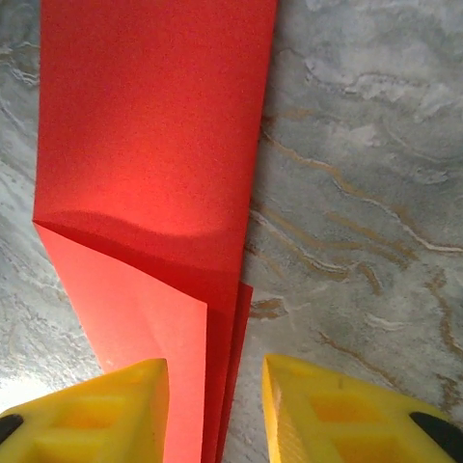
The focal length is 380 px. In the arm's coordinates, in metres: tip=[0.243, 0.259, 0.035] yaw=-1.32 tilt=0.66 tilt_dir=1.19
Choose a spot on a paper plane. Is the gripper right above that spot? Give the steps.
Paper plane: at (155, 145)
Spot straight below the gripper: (252, 347)
Gap right in the picture ≈ -0.031 m
Gap up in the picture ≈ 0.061 m
Picture right, in the arm's axes = (cos(yaw), sin(yaw)) = (cos(-1.32), sin(-1.32)) = (0.248, -0.969)
Picture up, in the arm's axes = (-sin(yaw), cos(yaw)) = (0.969, 0.248)
Move = gap right × picture right + gap up × picture up = -0.031 × (0.248, -0.969) + 0.061 × (0.969, 0.248) = (0.051, 0.045) m
Goal = tip + move = (0.243, 0.259) + (0.051, 0.045) = (0.294, 0.304) m
Length of the move = √(0.051² + 0.045²) = 0.068 m
Lined up (within 0.02 m)? 0.068 ≥ 0.02, so no
